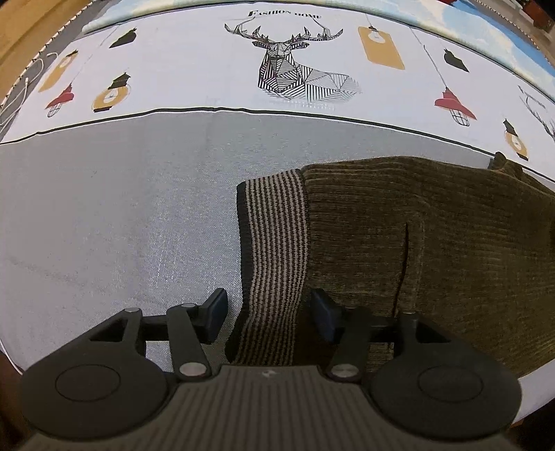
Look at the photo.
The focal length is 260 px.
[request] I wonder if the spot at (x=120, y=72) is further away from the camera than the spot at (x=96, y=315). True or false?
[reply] true
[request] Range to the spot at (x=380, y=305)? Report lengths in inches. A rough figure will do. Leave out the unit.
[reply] 7
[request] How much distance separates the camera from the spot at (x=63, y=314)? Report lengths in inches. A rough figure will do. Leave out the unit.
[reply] 8
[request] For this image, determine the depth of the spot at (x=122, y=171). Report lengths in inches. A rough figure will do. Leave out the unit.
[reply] 10
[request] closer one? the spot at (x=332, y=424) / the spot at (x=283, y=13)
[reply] spot at (x=332, y=424)
